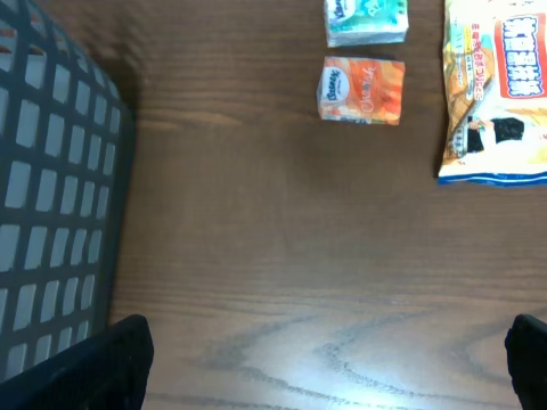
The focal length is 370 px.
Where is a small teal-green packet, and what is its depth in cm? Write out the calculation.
Pixel: (364, 22)
Edge pixels: (326, 24), (406, 17)
Apparent span = sqrt((406 - 326)^2 + (24 - 17)^2) = 80 px
Real span ≈ 7.3 cm
Depth = focal length * real span / apparent span = 370 * 7.3 / 80 = 33.8 cm
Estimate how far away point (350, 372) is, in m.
0.326
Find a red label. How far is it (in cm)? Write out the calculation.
Pixel: (525, 84)
Edge pixels: (498, 60), (545, 55)
Apparent span = sqrt((545 - 498)^2 + (60 - 55)^2) = 47 px
Real span ≈ 4.0 cm
Depth = focal length * real span / apparent span = 370 * 4.0 / 47 = 31.5 cm
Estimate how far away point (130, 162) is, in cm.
34.9
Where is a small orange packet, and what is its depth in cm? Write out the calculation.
Pixel: (361, 81)
Edge pixels: (318, 88), (401, 93)
Apparent span = sqrt((401 - 318)^2 + (93 - 88)^2) = 83 px
Real span ≈ 7.3 cm
Depth = focal length * real span / apparent span = 370 * 7.3 / 83 = 32.5 cm
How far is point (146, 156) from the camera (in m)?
0.358
